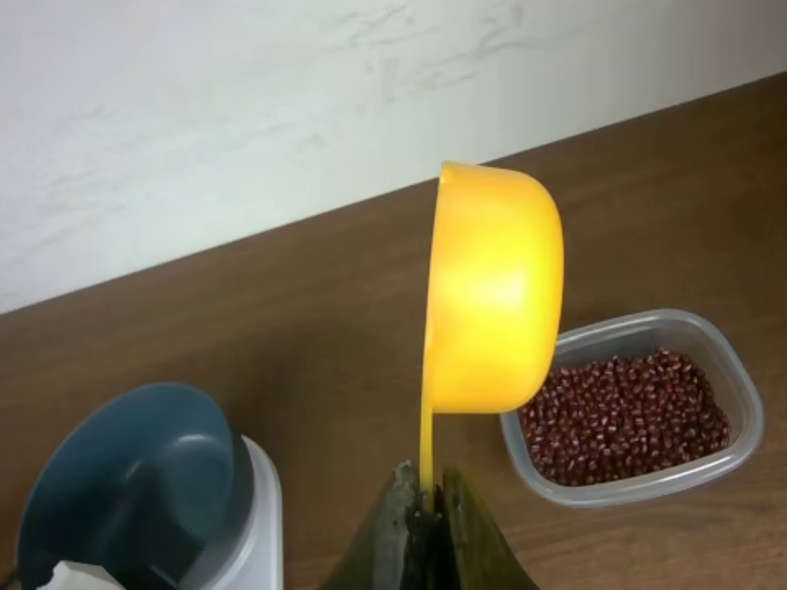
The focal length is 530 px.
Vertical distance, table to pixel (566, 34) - 5 in
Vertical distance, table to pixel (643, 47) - 3 in
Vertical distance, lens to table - 17 in
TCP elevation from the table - 13 in
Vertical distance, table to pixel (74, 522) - 3 in
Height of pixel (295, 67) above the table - 7 in
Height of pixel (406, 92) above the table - 5 in
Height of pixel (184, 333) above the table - 0 in
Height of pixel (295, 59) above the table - 7 in
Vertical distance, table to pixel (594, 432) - 2 in
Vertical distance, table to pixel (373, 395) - 0 in
